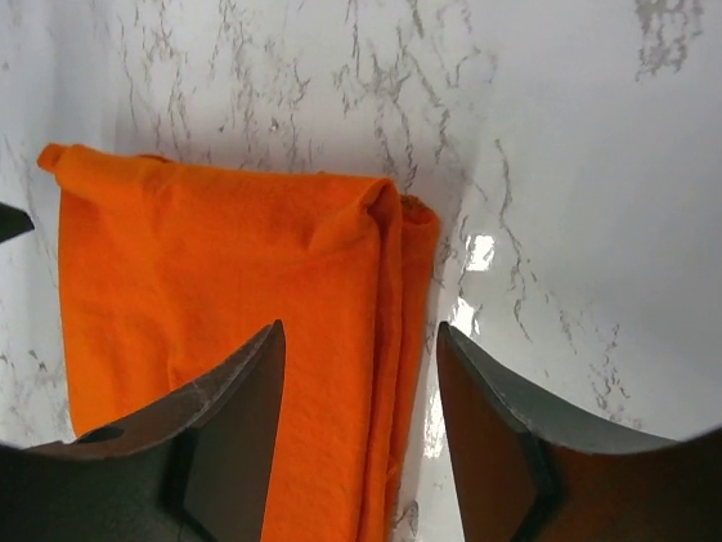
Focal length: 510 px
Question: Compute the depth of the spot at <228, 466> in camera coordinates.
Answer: I'd estimate 90 millimetres.

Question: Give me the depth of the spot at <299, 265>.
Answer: Looks like 189 millimetres.

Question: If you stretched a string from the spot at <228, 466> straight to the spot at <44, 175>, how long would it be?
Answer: I get 365 millimetres.

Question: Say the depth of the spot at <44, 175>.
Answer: Somewhere near 370 millimetres.

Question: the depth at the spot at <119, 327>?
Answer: The depth is 274 millimetres.

